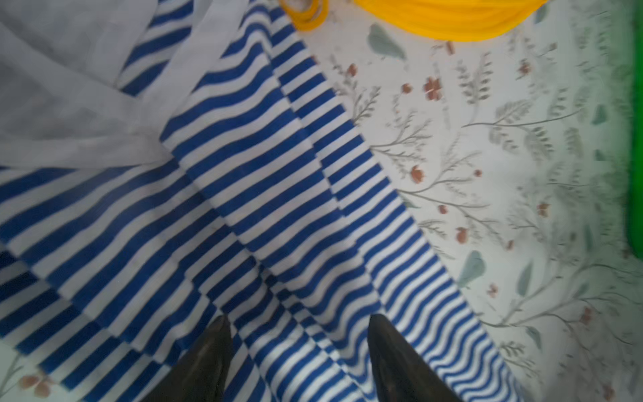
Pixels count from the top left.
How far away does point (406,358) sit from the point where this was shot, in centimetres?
6.8 centimetres

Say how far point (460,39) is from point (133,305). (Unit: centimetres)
25.4 centimetres

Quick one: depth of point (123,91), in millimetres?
103 millimetres

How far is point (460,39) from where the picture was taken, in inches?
6.6 inches

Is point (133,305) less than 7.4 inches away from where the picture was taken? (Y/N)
Y

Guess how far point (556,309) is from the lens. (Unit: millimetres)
190 millimetres

